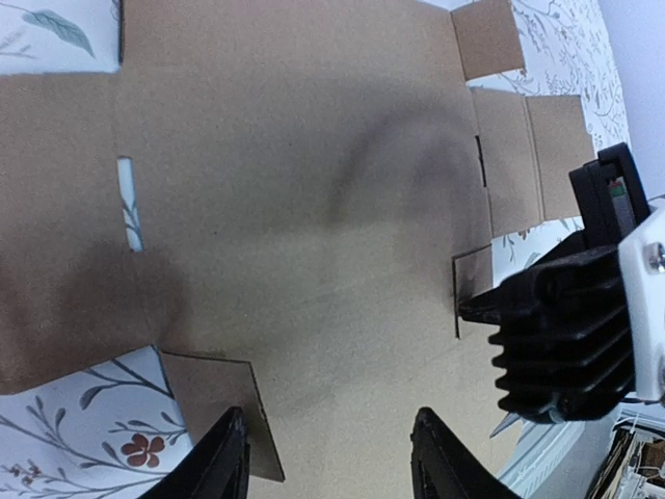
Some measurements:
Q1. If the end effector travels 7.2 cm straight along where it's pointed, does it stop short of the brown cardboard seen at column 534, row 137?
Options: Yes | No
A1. Yes

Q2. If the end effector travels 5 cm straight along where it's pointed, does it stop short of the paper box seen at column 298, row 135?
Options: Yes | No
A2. Yes

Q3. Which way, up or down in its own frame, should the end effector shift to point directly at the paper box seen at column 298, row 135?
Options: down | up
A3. up

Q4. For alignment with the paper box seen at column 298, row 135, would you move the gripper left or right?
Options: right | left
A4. left

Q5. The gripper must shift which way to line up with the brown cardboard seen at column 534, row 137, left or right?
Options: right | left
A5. right

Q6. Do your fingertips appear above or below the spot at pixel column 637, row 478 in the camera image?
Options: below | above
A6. above

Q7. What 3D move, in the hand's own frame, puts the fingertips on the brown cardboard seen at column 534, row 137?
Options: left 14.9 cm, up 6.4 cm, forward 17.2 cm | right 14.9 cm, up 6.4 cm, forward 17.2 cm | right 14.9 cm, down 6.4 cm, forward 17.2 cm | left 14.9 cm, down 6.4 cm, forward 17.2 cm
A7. right 14.9 cm, up 6.4 cm, forward 17.2 cm

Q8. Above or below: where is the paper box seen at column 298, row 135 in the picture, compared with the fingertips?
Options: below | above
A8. above

